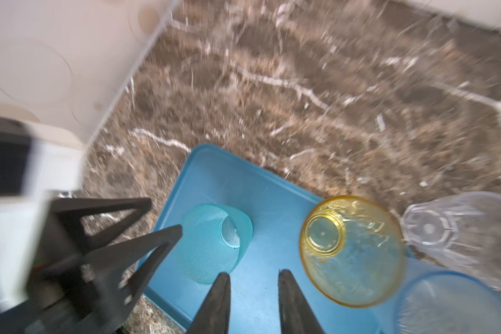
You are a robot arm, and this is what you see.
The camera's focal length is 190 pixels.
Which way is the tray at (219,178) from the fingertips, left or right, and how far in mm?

59 to the left

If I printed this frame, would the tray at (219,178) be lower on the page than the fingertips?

no

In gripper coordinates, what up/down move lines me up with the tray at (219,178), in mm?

77 down

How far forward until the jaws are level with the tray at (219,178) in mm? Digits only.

239

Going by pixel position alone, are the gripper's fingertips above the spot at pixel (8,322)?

yes

